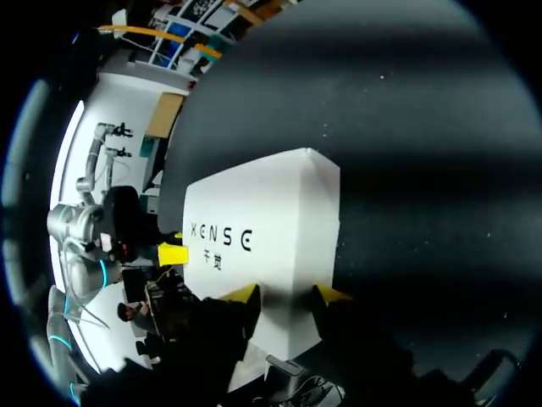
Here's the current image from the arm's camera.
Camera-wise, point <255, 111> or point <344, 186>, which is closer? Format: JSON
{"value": "point <344, 186>"}
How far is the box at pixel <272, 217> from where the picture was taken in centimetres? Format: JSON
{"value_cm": 11.2}
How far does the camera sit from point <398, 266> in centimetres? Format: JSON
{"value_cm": 9.5}
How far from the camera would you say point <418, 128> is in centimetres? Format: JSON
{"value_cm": 8.7}
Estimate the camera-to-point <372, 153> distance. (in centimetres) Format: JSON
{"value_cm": 11.2}
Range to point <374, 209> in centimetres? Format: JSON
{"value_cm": 11.0}
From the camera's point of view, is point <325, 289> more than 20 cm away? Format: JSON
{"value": false}
